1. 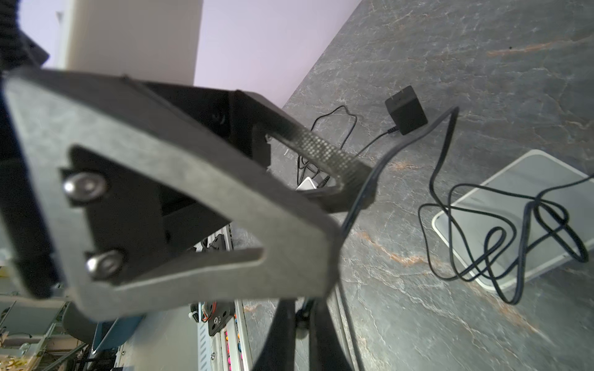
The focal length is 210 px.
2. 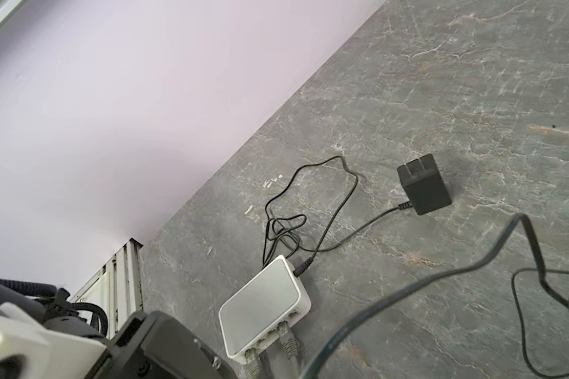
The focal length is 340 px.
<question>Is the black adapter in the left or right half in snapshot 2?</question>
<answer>right</answer>
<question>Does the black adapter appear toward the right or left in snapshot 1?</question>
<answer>right</answer>
